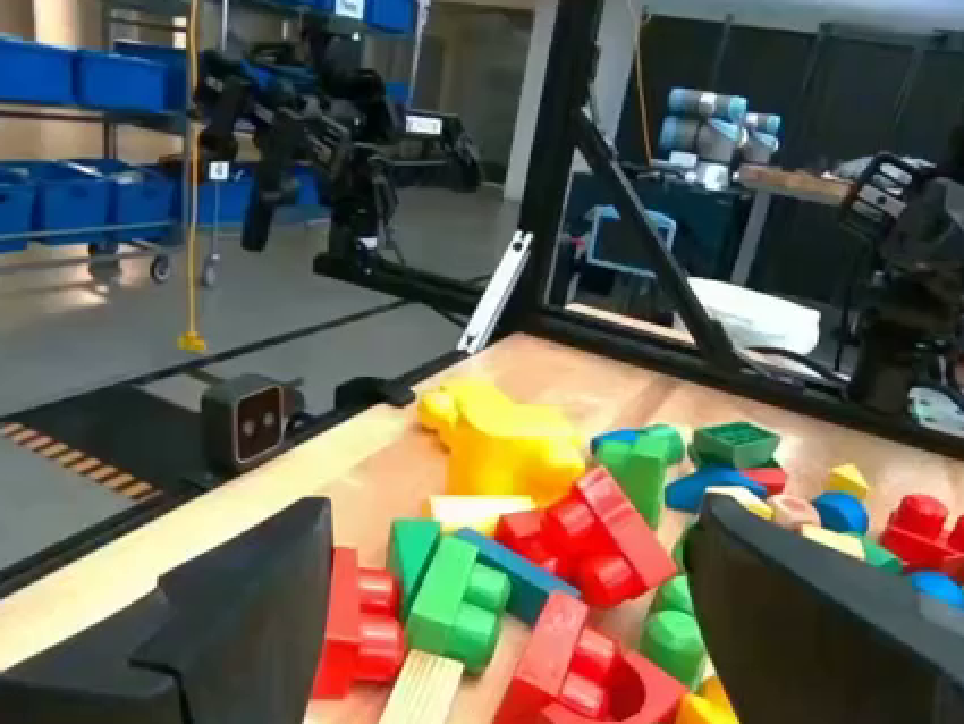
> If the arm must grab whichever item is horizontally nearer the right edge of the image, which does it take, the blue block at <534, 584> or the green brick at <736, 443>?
the green brick
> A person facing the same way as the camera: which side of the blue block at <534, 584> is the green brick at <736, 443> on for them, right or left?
right
